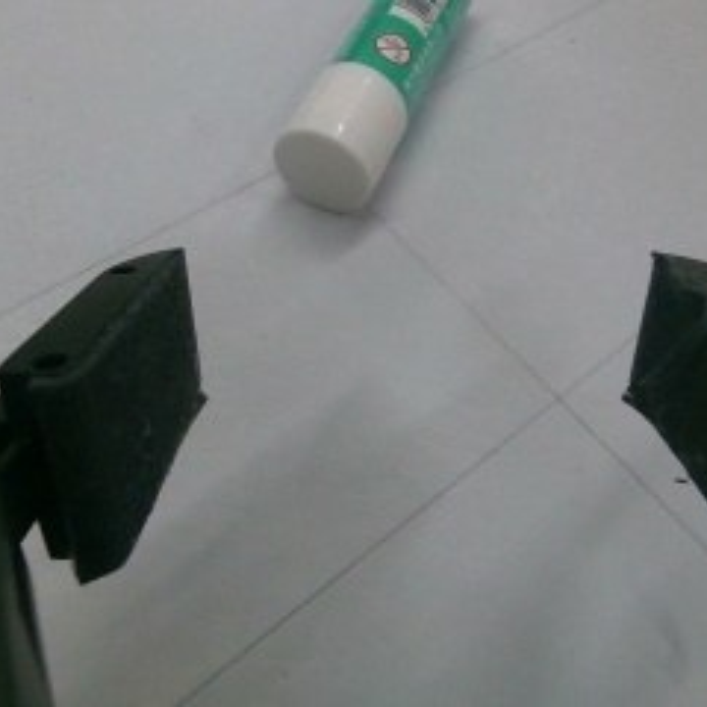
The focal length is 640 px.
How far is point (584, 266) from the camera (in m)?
0.159
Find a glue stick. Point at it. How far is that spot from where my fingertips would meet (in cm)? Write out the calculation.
Where the fingertips would meet: pixel (402, 325), depth ≈ 10.8 cm
Glue stick: pixel (375, 81), depth ≈ 15.3 cm
Forward = object depth - fingertip depth = 15.3 - 10.8 = 4.5 cm
Right of the fingertips ≈ -0.4 cm
Down from the fingertips ≈ -6.1 cm
Distance = √(forward² + right² + down²) = √(4.5² + (-0.4)² + (-6.1)²) = 7.6 cm
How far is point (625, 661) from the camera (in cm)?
11.6
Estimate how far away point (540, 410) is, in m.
0.140
